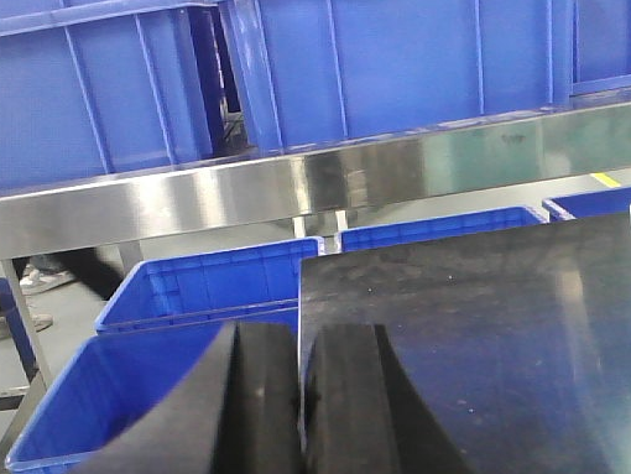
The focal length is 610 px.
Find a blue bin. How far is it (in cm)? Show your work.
Pixel: (356, 48)
Opposite edges: (234, 69), (572, 15)
Span in the image = sqrt((572 - 234)**2 + (69 - 15)**2) = 342 px
Real span ~ 32.1 cm
Distance = focal length * real span / span in the image = 610 * 32.1 / 342 = 57.3 cm
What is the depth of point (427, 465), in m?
0.08
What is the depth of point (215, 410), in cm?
8.4
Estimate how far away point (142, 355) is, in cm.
107.7
